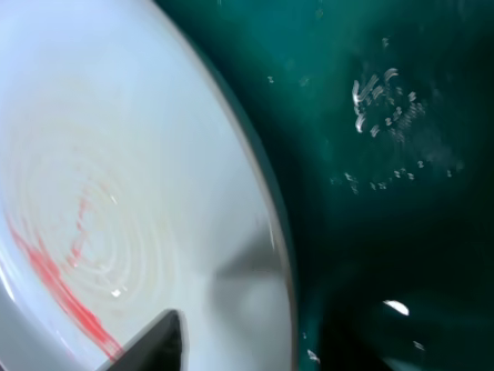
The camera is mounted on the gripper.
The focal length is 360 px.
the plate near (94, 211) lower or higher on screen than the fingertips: higher
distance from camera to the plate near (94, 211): 12.2 centimetres
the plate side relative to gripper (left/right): left
